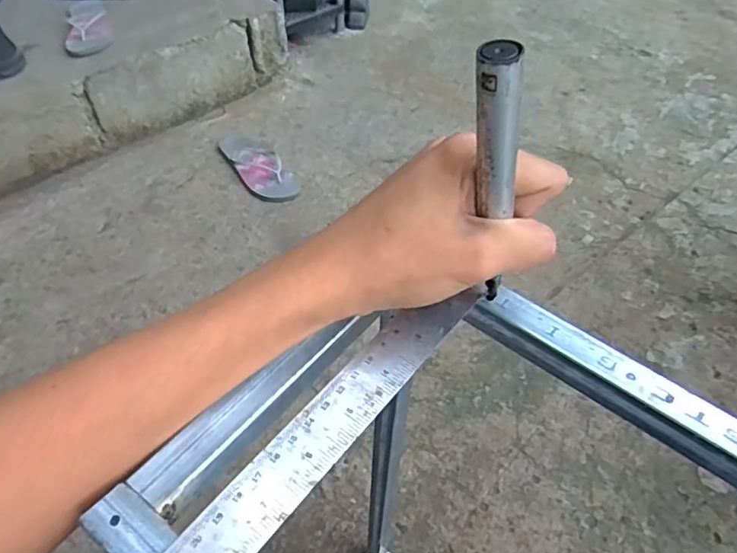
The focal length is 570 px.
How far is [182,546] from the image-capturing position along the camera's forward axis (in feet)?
0.684

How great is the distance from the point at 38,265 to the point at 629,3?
1.751 m

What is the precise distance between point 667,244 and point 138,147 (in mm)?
1141

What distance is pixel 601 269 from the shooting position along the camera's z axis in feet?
3.577

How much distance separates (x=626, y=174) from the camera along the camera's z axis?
4.148 feet

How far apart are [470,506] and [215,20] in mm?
1145

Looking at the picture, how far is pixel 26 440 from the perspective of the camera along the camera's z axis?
8.23 inches

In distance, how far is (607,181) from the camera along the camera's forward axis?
1254 millimetres

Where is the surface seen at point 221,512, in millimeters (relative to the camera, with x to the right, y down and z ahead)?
(-55, 89, 216)

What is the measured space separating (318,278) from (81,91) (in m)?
1.149

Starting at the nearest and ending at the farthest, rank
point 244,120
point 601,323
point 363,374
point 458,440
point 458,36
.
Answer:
1. point 363,374
2. point 458,440
3. point 601,323
4. point 244,120
5. point 458,36

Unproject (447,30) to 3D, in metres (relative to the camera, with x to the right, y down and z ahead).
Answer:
(0.228, -0.708, 1.643)

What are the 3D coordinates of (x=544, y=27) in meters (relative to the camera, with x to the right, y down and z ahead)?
(0.512, -0.720, 1.646)

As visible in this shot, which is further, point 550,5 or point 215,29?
point 550,5

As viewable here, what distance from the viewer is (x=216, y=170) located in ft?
4.126

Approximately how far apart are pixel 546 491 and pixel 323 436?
2.281 feet

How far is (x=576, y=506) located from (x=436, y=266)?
719 millimetres

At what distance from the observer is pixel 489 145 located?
0.218 metres

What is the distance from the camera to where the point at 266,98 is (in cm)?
142.5

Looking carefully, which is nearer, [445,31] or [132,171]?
[132,171]

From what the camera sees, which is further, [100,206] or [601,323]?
[100,206]

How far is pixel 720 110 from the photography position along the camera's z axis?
1.395 meters

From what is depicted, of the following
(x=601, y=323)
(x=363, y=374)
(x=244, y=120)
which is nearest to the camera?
(x=363, y=374)
